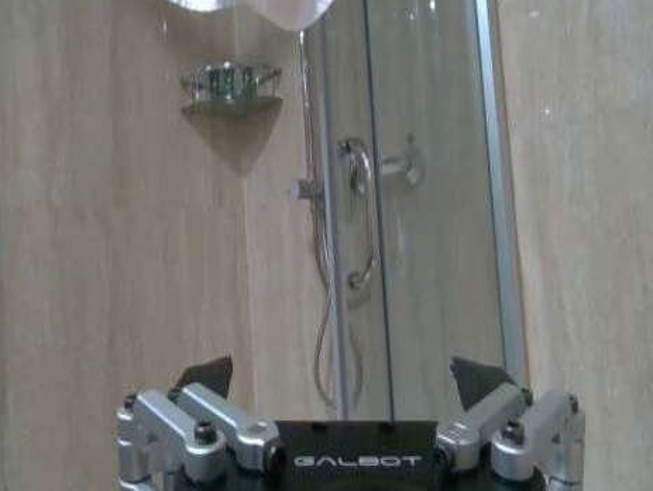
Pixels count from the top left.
> Estimate depth: the surface at (528, 31). Report lengths in centimeters.
87.4
> Which of the surface at (628, 326) and the surface at (57, 107) is at the front, depth-wise?
surface at (628, 326)
> distance camera the surface at (557, 260)
Report lengths in centimeters.
86.2
> How far would I have to move to get from the surface at (57, 107) to the surface at (557, 260) in a straight line? Report lengths in centimeters.
118.5
> Depth to the surface at (267, 72), please. Report lengths in centimeters.
138.8
> distance from camera to the surface at (649, 291)? Report lengths in centimeters.
76.5
> What depth would a depth sensor at the camera report for the surface at (100, 295)? Report lengths in centimeters.
120.0
